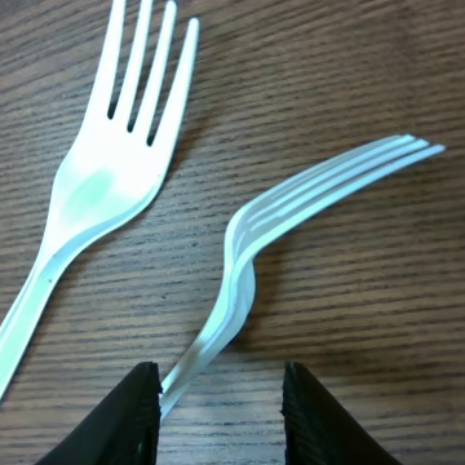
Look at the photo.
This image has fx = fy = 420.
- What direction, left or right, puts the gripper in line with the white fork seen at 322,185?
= right
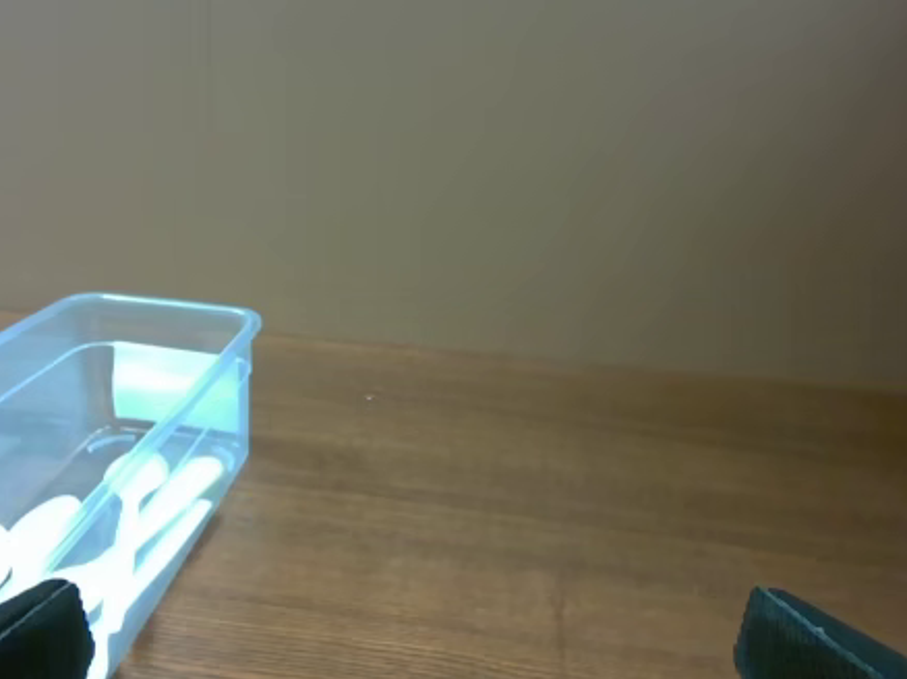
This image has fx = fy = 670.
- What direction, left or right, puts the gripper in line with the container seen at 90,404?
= left
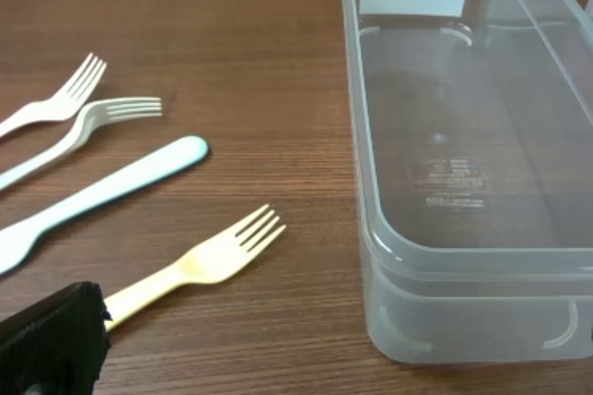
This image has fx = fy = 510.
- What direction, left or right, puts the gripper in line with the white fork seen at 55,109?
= left
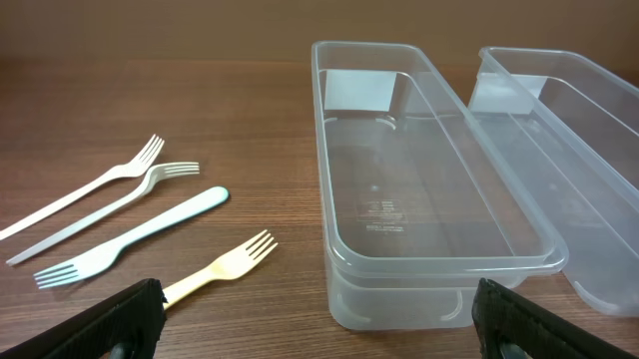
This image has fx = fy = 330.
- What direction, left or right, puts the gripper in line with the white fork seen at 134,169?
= left
